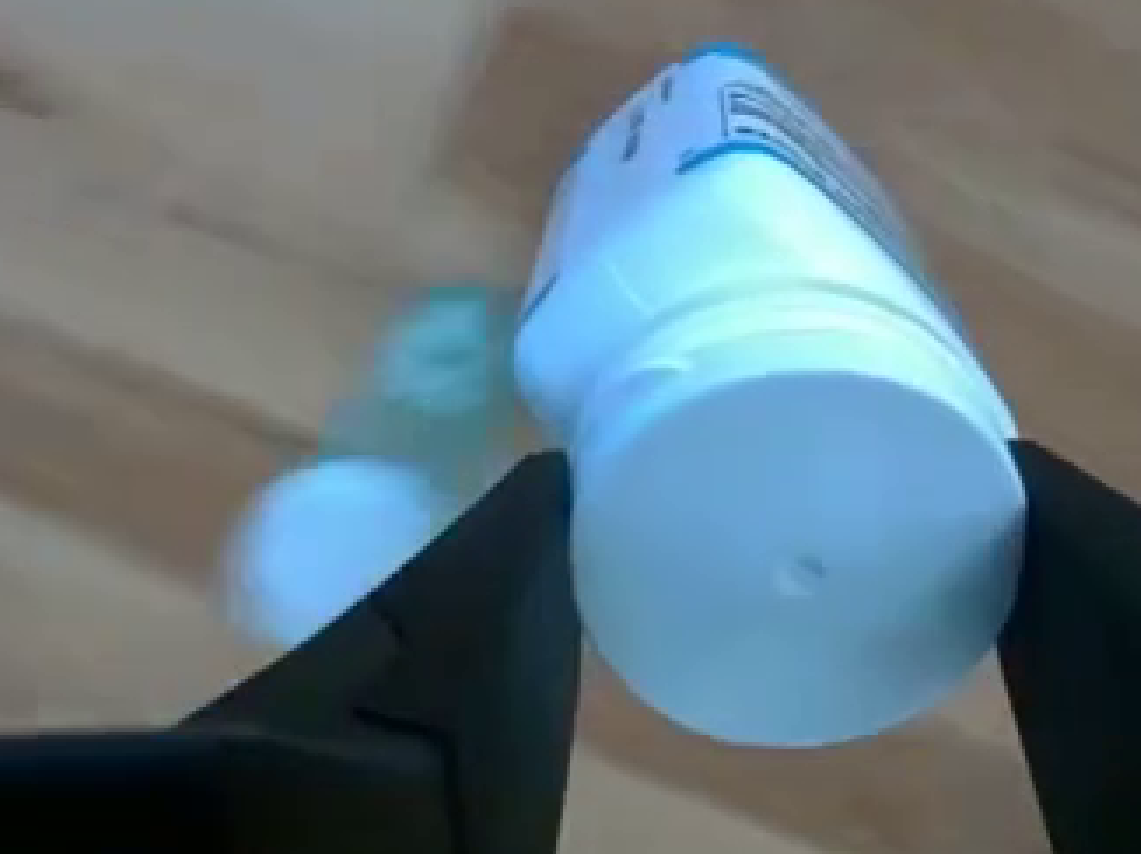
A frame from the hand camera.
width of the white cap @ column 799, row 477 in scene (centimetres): 4
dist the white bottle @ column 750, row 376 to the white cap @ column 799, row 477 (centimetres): 1
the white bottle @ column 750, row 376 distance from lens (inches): 3
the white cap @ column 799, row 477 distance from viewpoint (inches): 4
